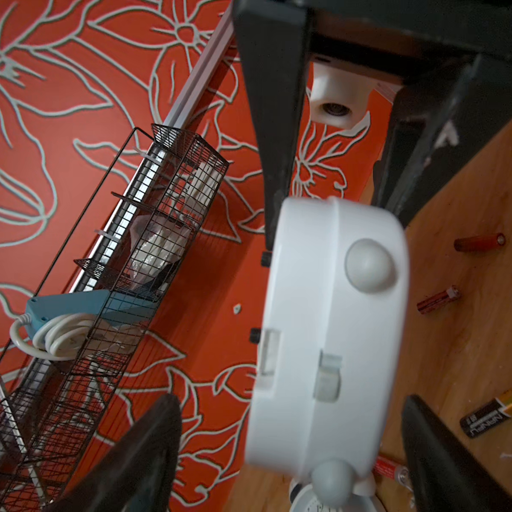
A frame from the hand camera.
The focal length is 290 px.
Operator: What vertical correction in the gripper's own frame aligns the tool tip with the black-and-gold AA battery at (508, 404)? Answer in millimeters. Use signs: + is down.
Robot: 95
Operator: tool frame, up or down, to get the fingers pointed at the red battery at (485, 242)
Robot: down
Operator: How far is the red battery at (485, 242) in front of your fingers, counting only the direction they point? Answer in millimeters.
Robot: 188
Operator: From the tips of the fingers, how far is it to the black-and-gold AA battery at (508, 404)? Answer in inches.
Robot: 7.5
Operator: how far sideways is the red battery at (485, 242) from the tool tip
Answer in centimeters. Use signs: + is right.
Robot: 18.4
